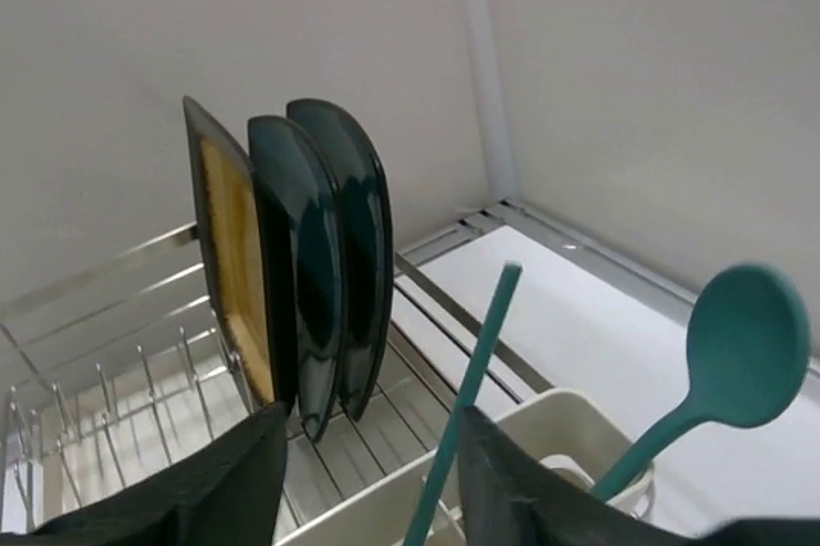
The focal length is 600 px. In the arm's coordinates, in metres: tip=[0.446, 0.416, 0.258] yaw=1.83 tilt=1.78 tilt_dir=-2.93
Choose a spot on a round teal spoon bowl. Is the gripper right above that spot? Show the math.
Round teal spoon bowl: at (748, 337)
Spot straight below the gripper: below the picture
Gap right in the picture ≈ 0.099 m
Gap up in the picture ≈ 0.017 m
Picture right, in the arm's axes = (cos(yaw), sin(yaw)) = (cos(1.83), sin(1.83)) = (-0.256, 0.967)
Picture up, in the arm's axes = (-sin(yaw), cos(yaw)) = (-0.967, -0.256)
Move = gap right · picture right + gap up · picture up = 0.099 · (-0.256, 0.967) + 0.017 · (-0.967, -0.256) = (-0.042, 0.091) m
New position = tip + move = (0.446, 0.416) + (-0.042, 0.091) = (0.404, 0.507) m
Distance to move = √((-0.042)² + 0.091²) = 0.100 m
Lined up (within 0.02 m)? 0.100 ≥ 0.02, so no
